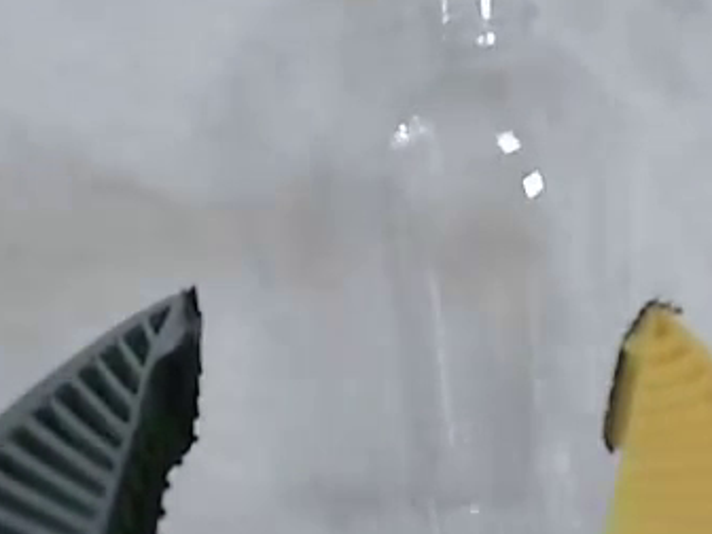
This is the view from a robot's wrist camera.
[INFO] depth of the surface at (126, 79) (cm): 16
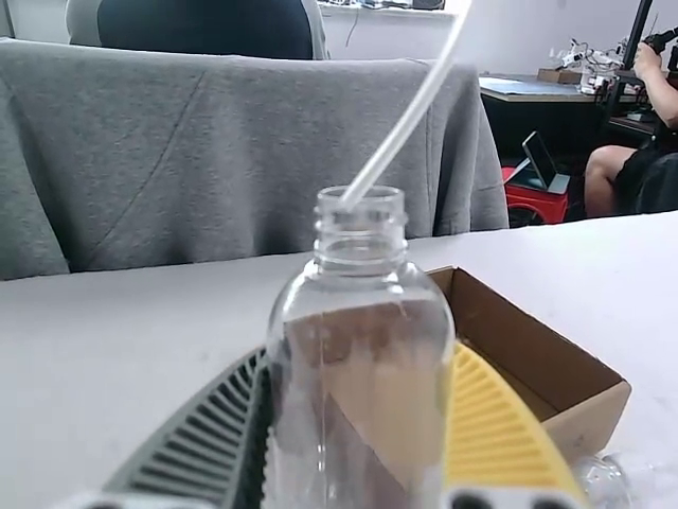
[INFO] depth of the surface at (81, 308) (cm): 39
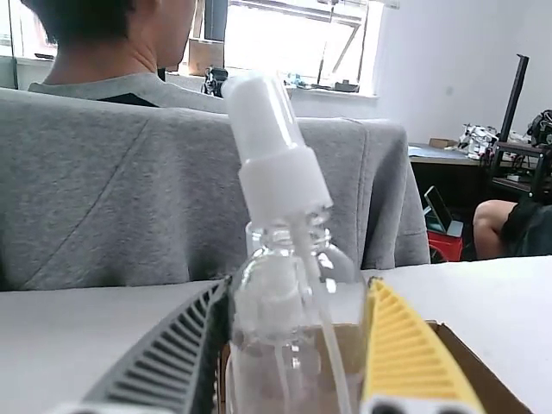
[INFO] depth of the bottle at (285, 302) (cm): 11
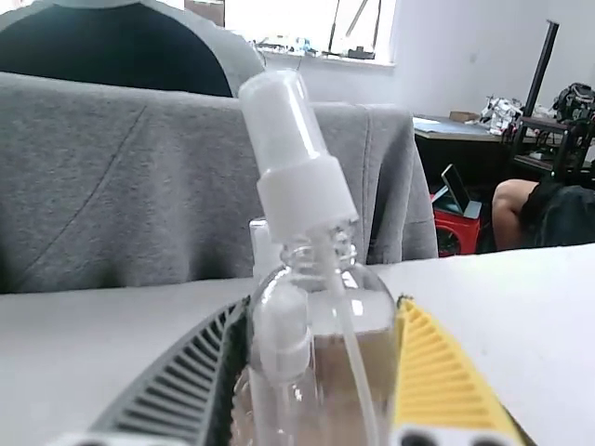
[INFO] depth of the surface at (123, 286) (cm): 41
